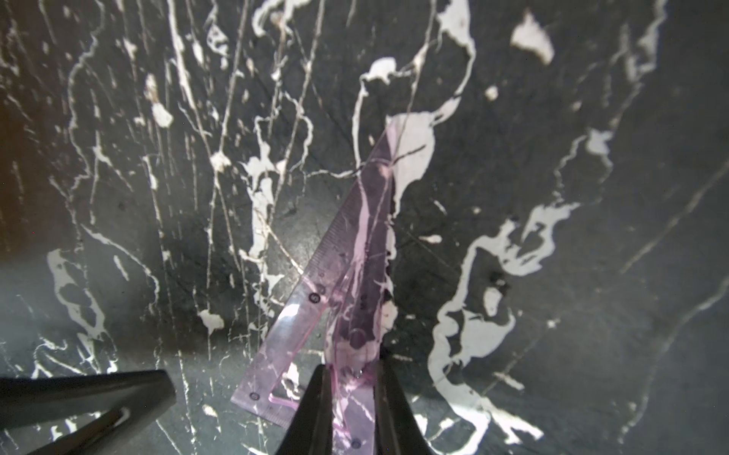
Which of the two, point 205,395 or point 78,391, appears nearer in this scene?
point 78,391

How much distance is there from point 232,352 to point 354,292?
0.193 ft

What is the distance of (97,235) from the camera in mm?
99

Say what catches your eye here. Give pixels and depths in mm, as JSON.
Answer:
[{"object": "pink translucent set square", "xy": [354, 251], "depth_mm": 81}]

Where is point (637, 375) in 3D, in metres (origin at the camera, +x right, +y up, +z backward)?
(0.086, -0.041, -0.077)

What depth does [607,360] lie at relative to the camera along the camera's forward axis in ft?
0.25

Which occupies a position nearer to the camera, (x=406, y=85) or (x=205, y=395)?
(x=406, y=85)

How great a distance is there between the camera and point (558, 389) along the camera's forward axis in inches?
3.26

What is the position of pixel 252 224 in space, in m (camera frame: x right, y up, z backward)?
(-0.034, 0.002, -0.085)

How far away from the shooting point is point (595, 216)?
67mm

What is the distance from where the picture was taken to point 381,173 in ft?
0.24

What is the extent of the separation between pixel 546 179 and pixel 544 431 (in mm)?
82

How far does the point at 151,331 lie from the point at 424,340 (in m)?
0.11

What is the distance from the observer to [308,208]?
8.0 centimetres

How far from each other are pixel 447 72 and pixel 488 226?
0.04 meters

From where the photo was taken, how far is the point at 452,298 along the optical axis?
0.08 m

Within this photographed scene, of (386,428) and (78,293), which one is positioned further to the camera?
(78,293)

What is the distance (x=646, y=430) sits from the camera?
0.08 m
